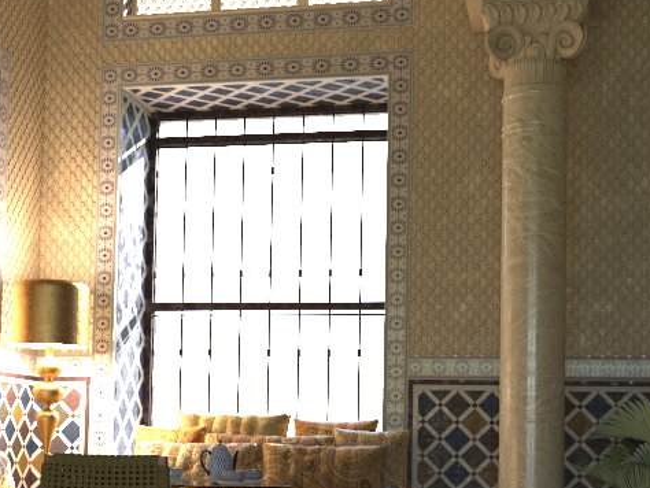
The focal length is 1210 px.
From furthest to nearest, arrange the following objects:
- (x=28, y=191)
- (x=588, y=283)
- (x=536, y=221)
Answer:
(x=28, y=191)
(x=588, y=283)
(x=536, y=221)

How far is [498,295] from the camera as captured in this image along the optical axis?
38.6 ft

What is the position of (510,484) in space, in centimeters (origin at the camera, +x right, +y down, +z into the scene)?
(164, 212, 1059)

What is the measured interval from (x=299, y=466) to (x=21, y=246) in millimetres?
3721

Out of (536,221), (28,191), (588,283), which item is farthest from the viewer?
(28,191)

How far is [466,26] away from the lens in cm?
1227

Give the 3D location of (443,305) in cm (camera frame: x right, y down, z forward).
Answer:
(115, 60, 1185)

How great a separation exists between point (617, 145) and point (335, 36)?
3006 millimetres

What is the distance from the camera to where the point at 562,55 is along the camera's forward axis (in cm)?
1113

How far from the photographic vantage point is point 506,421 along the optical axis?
10726mm

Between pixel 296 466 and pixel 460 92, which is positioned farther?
pixel 460 92

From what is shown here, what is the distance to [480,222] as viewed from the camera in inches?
469

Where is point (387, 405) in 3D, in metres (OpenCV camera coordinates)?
(0.61, 1.57, 11.78)

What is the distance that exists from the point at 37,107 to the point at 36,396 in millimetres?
3176

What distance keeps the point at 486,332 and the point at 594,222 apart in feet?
4.76

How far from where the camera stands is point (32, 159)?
12.7 metres

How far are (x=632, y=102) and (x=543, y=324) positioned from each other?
8.28 ft

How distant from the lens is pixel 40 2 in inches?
512

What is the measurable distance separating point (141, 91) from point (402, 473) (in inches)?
194

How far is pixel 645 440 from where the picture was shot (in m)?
10.3

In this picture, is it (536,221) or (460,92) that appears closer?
(536,221)

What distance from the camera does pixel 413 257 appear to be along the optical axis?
12.0 m

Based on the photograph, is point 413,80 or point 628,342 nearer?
point 628,342
